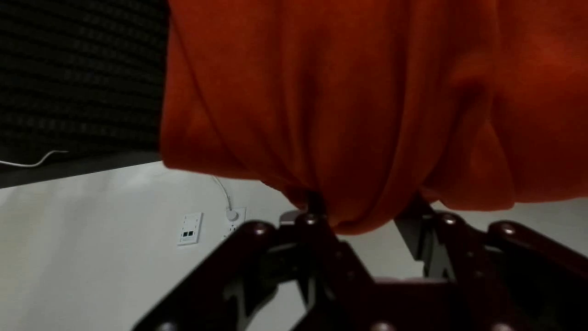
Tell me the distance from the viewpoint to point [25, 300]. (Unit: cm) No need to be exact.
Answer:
~109cm
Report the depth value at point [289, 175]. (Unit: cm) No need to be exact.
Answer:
~14cm
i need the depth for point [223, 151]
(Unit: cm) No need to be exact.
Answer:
~14cm
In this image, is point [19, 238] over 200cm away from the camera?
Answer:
No
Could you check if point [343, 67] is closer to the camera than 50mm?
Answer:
No
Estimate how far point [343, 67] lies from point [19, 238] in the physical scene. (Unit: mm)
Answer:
~1574mm
